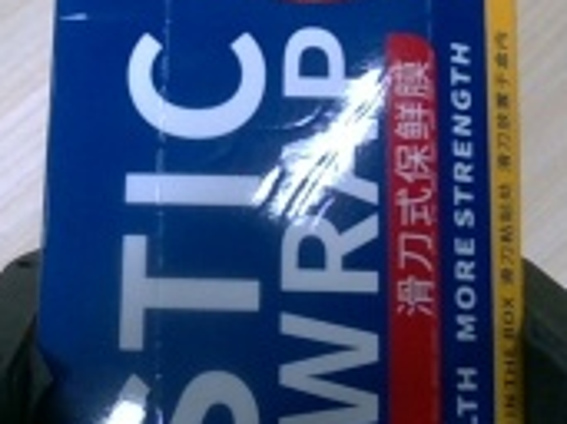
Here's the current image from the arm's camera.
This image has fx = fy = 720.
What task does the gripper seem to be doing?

It seems to be picking up or holding a packaged household product.

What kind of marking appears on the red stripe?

White Chinese characters

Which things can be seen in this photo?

A blue plastic wrap box, dark gripper fingers at the edges, and a pale surface behind them.

How far is the box at (270, 263) from me, looking through this camera? (in cm) Answer in JSON.

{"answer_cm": 8.0}

